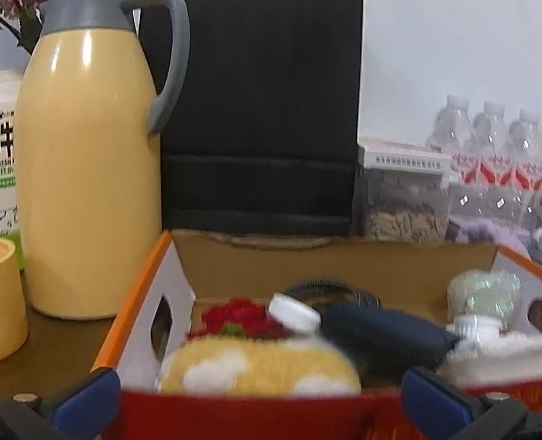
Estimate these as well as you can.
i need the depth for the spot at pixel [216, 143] 488 millimetres.
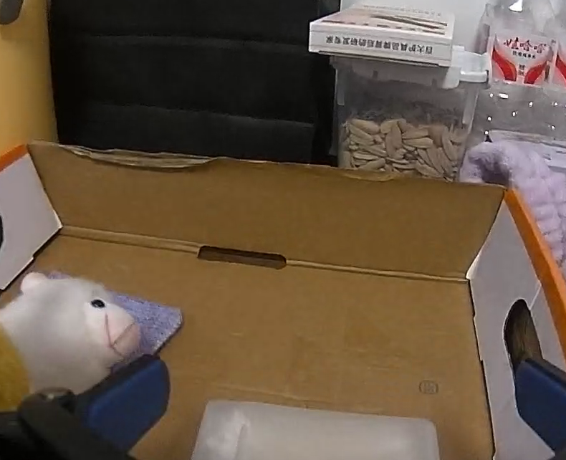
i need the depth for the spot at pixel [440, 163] 390 millimetres.
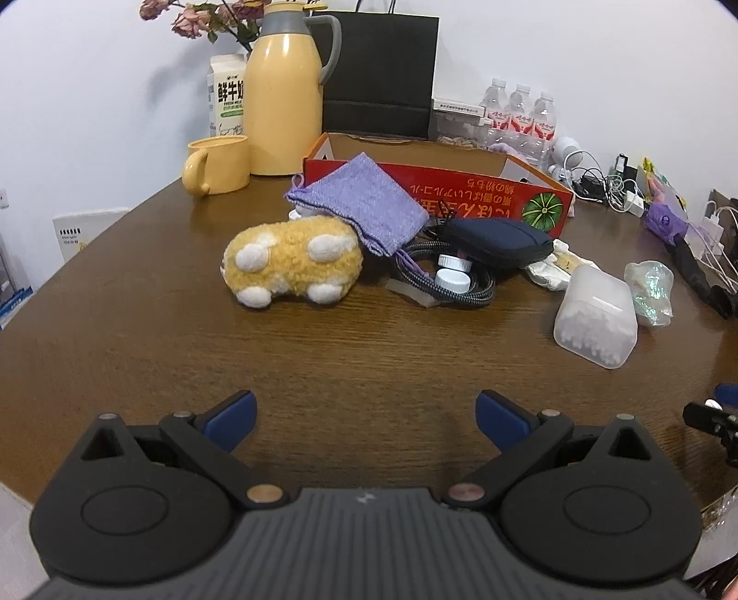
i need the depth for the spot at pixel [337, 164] 342 millimetres.
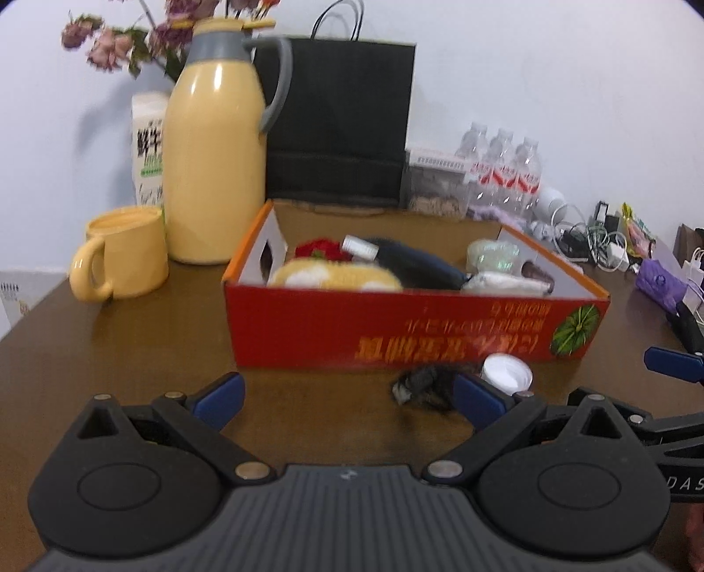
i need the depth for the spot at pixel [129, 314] 267 millimetres.
